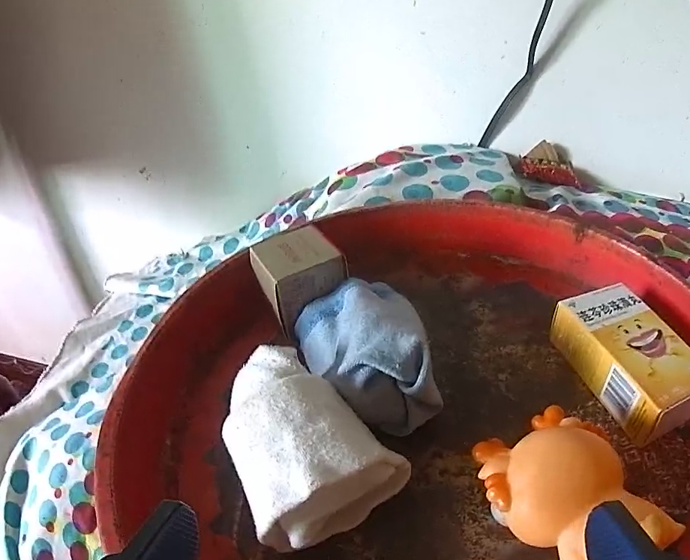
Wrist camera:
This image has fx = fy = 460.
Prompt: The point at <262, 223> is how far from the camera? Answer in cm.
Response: Estimated at 55.6 cm.

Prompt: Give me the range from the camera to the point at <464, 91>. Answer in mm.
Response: The camera is 433 mm from the point at <464, 91>.

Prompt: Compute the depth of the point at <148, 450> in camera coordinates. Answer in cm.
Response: 19.6 cm from the camera.

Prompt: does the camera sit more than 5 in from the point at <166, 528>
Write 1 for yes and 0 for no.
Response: 0

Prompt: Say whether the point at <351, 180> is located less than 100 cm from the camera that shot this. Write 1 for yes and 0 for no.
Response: 1

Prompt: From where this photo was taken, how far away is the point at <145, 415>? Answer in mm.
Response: It's 204 mm away.

